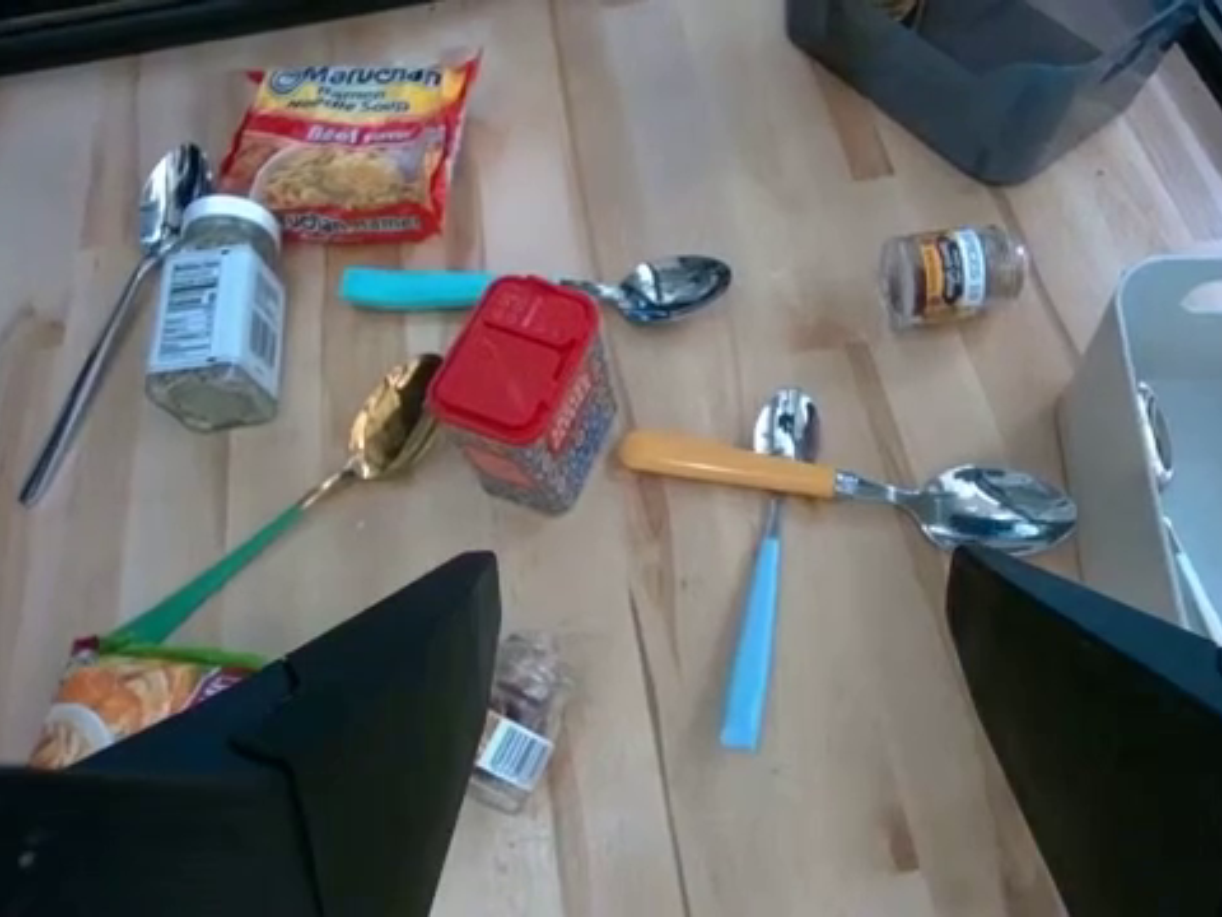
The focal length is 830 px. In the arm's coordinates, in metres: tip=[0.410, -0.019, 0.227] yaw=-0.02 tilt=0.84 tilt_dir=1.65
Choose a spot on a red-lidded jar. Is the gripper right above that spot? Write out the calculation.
Red-lidded jar: at (520, 398)
Going straight down, the gripper lands at: (759, 785)
Error right in the image ≈ -0.080 m
Error up in the image ≈ 0.121 m
Image right, in the arm's axes = (cos(yaw), sin(yaw)) = (cos(-0.02), sin(-0.02)) = (1.000, -0.020)
Image up, in the arm's axes = (-sin(yaw), cos(yaw)) = (0.020, 1.000)
Move = error right × image right + error up × image up = -0.080 × (1.000, -0.020) + 0.121 × (0.020, 1.000) = (-0.078, 0.123) m
Target = tip + move = (0.410, -0.019) + (-0.078, 0.123) = (0.332, 0.104) m
Distance to move = √((-0.078)² + 0.123²) = 0.146 m
Lined up (within 0.02 m)? 0.146 ≥ 0.02, so no
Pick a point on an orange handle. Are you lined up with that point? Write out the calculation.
Orange handle: at (660, 454)
Going straight down, the gripper lands at: (759, 785)
Error right in the image ≈ -0.038 m
Error up in the image ≈ 0.134 m
Image right, in the arm's axes = (cos(yaw), sin(yaw)) = (cos(-0.02), sin(-0.02)) = (1.000, -0.020)
Image up, in the arm's axes = (-sin(yaw), cos(yaw)) = (0.020, 1.000)
Move = error right × image right + error up × image up = -0.038 × (1.000, -0.020) + 0.134 × (0.020, 1.000) = (-0.035, 0.135) m
Target = tip + move = (0.410, -0.019) + (-0.035, 0.135) = (0.375, 0.116) m
Distance to move = √((-0.035)² + 0.135²) = 0.139 m
Lined up (within 0.02 m)? 0.139 ≥ 0.02, so no
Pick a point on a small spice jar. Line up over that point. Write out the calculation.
Small spice jar: at (220, 317)
Going straight down, the gripper lands at: (759, 785)
Error right in the image ≈ -0.232 m
Error up in the image ≈ 0.189 m
Image right, in the arm's axes = (cos(yaw), sin(yaw)) = (cos(-0.02), sin(-0.02)) = (1.000, -0.020)
Image up, in the arm's axes = (-sin(yaw), cos(yaw)) = (0.020, 1.000)
Move = error right × image right + error up × image up = -0.232 × (1.000, -0.020) + 0.189 × (0.020, 1.000) = (-0.228, 0.194) m
Target = tip + move = (0.410, -0.019) + (-0.228, 0.194) = (0.182, 0.175) m
Distance to move = √((-0.228)² + 0.194²) = 0.299 m
Lined up already (within 0.02 m)? 0.299 ≥ 0.02, so no
